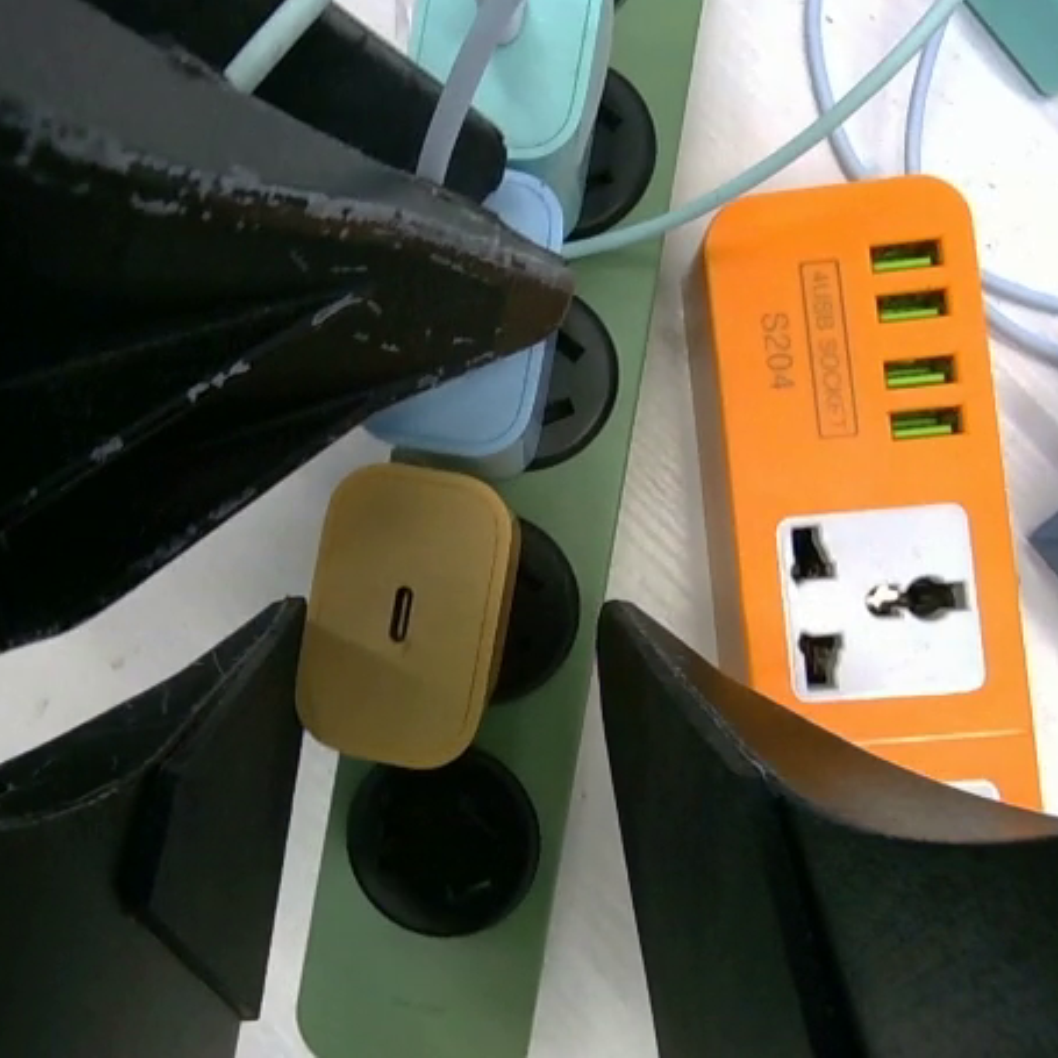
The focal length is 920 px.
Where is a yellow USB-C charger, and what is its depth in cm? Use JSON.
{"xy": [419, 552], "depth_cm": 13.2}
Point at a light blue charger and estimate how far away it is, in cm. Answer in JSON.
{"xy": [475, 424], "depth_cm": 13.1}
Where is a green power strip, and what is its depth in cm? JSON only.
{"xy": [387, 989], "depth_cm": 17.5}
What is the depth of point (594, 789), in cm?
19.7
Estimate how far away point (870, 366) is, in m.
0.166
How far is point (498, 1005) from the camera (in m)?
0.172
